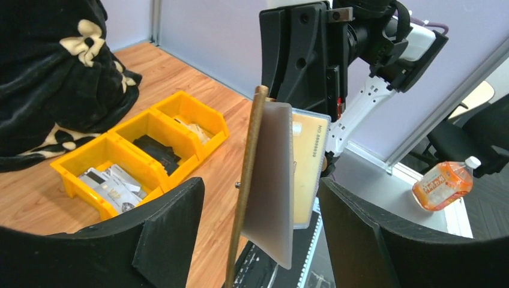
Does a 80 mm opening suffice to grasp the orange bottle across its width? no
